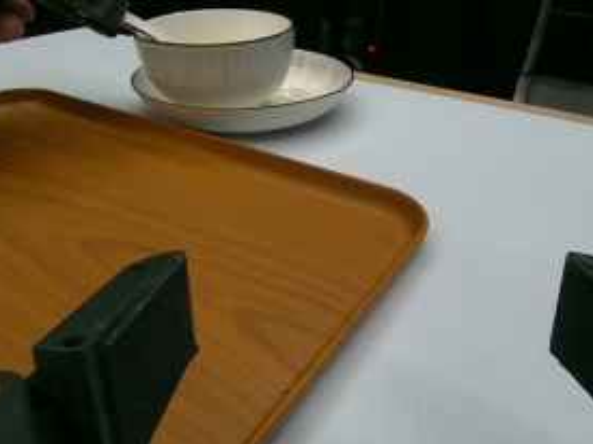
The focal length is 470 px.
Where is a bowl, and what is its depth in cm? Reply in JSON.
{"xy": [218, 65], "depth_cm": 31.0}
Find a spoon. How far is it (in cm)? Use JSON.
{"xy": [136, 26], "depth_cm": 33.3}
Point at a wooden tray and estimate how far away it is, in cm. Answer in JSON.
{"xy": [42, 188], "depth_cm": 28.0}
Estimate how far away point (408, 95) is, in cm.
43.6
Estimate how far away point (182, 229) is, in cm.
25.0
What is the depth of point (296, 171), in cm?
28.9
